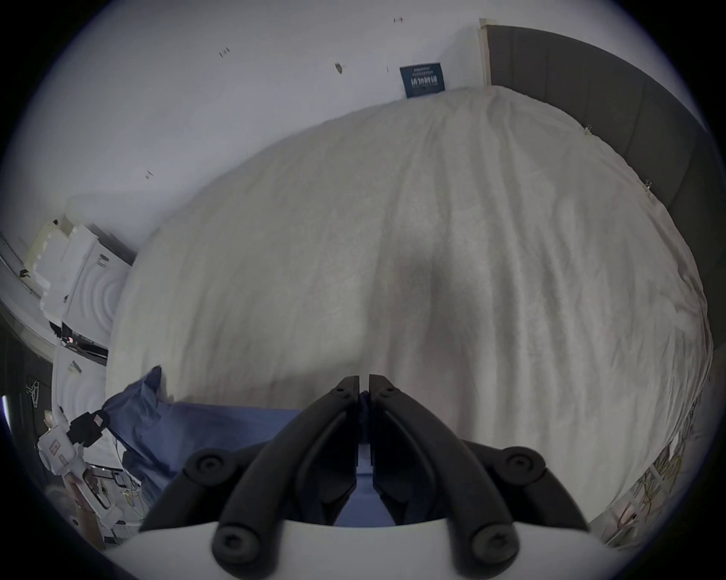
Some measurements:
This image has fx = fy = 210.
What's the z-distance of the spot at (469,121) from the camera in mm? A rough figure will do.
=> 341
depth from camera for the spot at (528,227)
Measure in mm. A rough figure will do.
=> 212
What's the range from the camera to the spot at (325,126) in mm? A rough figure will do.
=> 570
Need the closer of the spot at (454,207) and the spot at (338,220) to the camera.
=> spot at (454,207)
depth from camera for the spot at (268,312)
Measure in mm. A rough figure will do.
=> 275
